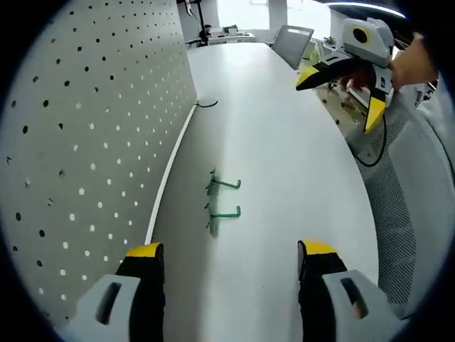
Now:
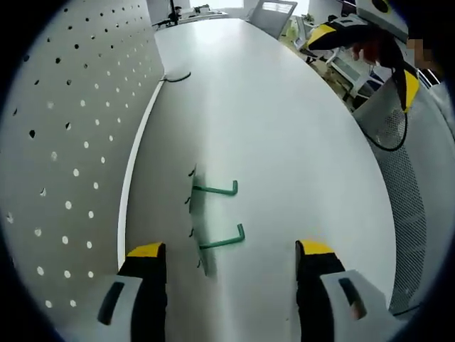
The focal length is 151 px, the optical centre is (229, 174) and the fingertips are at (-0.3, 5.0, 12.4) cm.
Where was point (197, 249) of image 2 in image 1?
[208, 216]
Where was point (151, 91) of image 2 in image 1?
[185, 115]
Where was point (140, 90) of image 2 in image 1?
[172, 110]
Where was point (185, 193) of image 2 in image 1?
[206, 183]
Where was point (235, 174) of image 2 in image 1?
[241, 175]
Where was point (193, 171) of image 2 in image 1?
[213, 170]
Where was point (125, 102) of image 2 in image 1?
[158, 117]
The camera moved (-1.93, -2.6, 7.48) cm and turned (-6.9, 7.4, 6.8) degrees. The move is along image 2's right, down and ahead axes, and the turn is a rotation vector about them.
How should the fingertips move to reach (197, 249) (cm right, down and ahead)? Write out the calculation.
In image 1: (208, 216)
Lens distortion: too large to triangulate
Estimated depth ≈ 11.7 cm
Right of the camera ≈ -2.8 cm
Down from the camera ≈ 6.6 cm
Offset = (right, down, depth) - fingertips = (-2.8, 6.6, 11.7) - (-0.3, 5.0, 12.4) = (-2.5, 1.6, -0.7) cm
If I closed now, would that point be between the fingertips? maybe
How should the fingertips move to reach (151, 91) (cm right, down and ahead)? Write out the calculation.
In image 1: (185, 115)
Lens distortion: too large to triangulate
Estimated depth ≈ 20.1 cm
Right of the camera ≈ -13.1 cm
Down from the camera ≈ -13.8 cm
Offset = (right, down, depth) - fingertips = (-13.1, -13.8, 20.1) - (-0.3, 5.0, 12.4) = (-12.8, -18.8, 7.7) cm
If I closed now, would that point be between the fingertips? no
